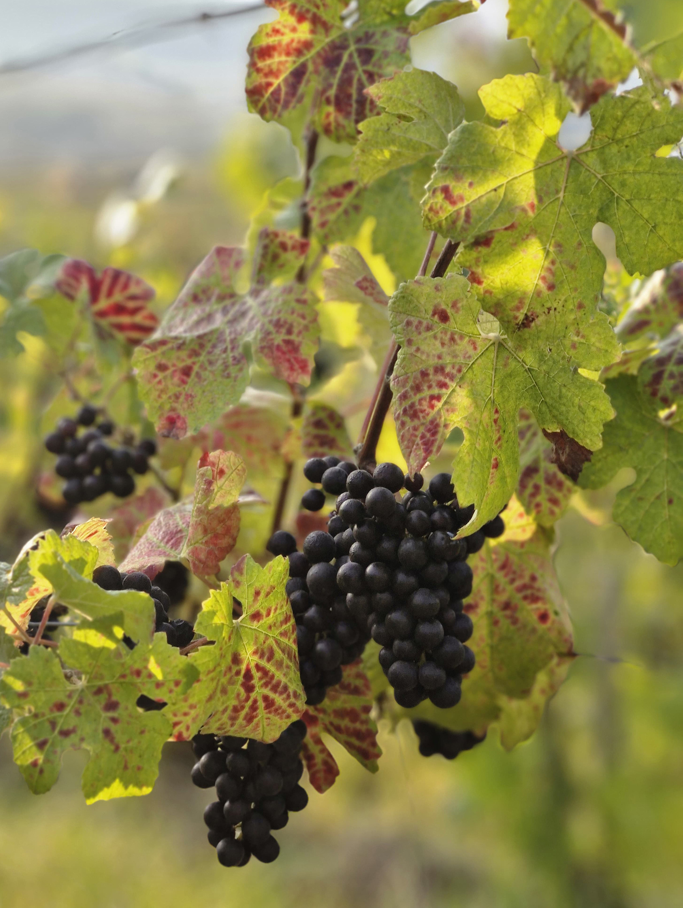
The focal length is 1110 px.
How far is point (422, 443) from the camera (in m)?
0.50
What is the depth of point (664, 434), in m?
0.60
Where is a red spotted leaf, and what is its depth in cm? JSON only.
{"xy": [224, 334], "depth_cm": 62.4}
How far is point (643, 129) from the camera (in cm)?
50.2
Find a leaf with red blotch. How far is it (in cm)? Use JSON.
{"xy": [481, 389], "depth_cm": 51.1}
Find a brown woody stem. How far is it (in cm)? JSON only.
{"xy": [391, 362], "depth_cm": 56.1}
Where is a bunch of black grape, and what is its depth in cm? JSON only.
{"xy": [401, 572], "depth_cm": 51.4}
